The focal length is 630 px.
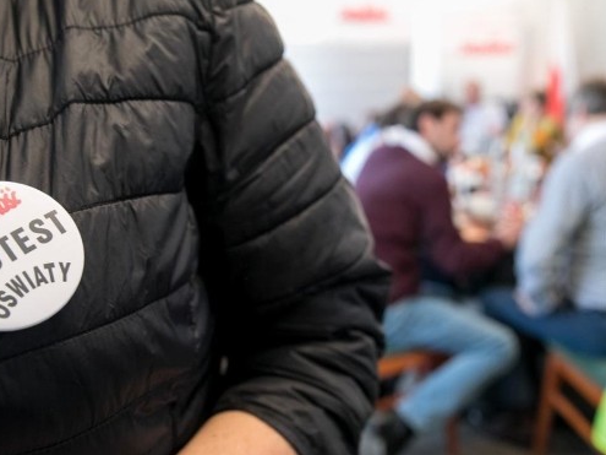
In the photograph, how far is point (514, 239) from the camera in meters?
2.52

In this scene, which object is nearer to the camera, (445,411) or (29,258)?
(29,258)

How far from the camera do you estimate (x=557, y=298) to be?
2.11 metres

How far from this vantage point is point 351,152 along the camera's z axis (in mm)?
3080

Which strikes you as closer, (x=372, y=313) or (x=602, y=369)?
(x=372, y=313)

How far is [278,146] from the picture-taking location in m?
0.51

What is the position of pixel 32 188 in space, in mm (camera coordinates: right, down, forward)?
(-169, -24, 388)

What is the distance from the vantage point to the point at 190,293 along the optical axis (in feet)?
1.52

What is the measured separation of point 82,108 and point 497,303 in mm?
2150

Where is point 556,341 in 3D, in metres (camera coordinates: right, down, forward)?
(0.81, 0.37, 2.09)

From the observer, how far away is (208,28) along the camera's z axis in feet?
1.57

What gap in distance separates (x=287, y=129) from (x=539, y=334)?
1859 millimetres

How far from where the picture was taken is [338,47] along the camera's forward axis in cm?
556

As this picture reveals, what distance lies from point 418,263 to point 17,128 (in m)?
2.09

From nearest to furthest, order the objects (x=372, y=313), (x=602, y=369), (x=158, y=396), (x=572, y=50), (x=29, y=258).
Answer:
1. (x=29, y=258)
2. (x=158, y=396)
3. (x=372, y=313)
4. (x=602, y=369)
5. (x=572, y=50)

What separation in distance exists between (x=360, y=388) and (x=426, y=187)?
5.52 feet

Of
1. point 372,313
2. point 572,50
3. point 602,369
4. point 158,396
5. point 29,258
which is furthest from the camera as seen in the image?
point 572,50

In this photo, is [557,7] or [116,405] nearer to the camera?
[116,405]

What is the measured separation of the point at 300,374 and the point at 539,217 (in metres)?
1.75

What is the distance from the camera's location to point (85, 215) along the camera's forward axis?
1.31ft

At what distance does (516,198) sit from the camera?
3.27 meters

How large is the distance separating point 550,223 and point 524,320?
1.16 ft

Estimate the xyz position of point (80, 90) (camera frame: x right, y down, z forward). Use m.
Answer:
(-0.15, -0.09, 0.42)
